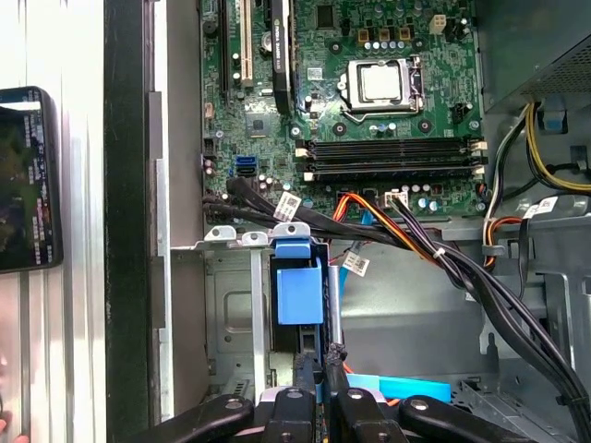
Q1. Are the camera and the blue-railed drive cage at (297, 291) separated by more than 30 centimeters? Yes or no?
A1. no

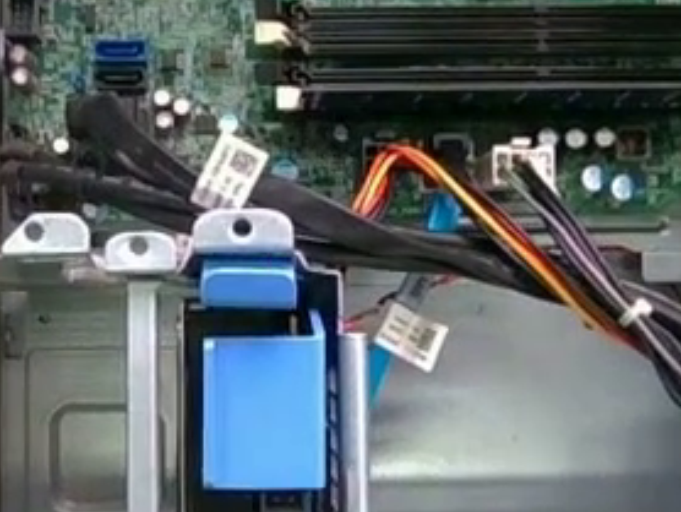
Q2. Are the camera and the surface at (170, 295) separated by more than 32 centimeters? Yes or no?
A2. no

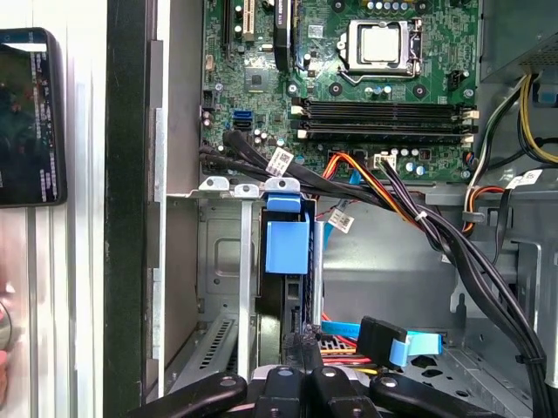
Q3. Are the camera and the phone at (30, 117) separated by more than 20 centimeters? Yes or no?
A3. yes

